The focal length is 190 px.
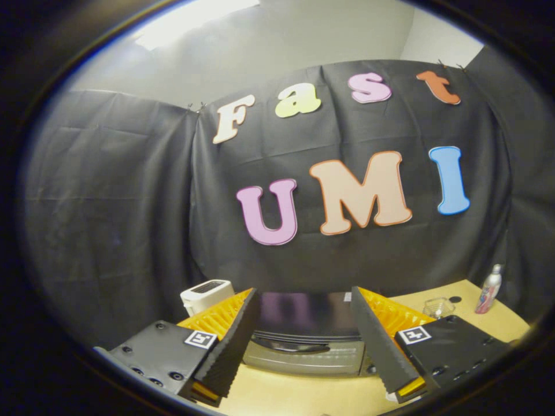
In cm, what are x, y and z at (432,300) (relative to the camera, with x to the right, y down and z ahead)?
(51.0, 36.1, 40.2)

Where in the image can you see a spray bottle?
(489, 289)

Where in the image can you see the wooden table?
[302, 396]

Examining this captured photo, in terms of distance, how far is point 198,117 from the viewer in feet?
3.586

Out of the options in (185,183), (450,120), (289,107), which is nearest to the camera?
(450,120)

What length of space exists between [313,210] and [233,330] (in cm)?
66.7

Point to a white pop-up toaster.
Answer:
[206, 295]

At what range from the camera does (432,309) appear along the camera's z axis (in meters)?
0.341

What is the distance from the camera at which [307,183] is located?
73.0 cm

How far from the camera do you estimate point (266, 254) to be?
81.3 centimetres

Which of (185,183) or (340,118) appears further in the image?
(185,183)

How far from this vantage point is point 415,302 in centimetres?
47.1

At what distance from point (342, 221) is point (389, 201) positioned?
0.653 feet

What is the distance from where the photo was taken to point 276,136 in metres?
0.809

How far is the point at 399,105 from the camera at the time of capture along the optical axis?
0.568 meters

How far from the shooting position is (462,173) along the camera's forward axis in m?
0.456

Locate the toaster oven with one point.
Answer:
(305,341)

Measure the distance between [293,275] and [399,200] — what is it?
0.553 metres

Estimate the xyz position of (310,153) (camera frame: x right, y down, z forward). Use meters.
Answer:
(0.126, -0.255, 0.731)

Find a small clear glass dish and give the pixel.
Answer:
(437, 307)

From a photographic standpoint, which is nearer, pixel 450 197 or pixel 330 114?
pixel 450 197

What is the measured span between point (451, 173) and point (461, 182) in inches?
2.48
